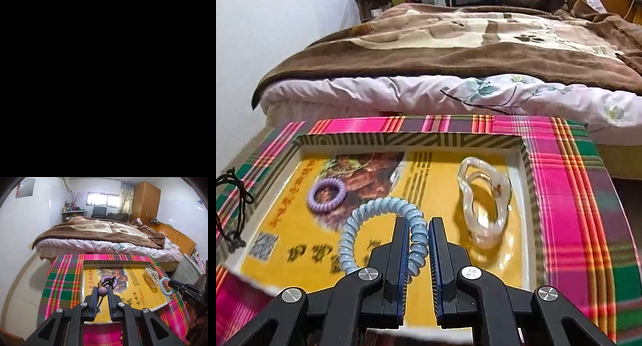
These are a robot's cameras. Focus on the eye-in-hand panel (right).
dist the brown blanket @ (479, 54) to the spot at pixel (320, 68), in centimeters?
52.9 cm
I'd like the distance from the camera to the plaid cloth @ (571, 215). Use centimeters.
23.7 cm
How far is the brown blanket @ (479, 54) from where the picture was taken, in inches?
29.4 in
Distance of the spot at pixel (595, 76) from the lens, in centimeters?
60.8 cm
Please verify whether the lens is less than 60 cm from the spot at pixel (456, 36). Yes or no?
no
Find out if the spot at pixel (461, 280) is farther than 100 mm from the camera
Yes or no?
no
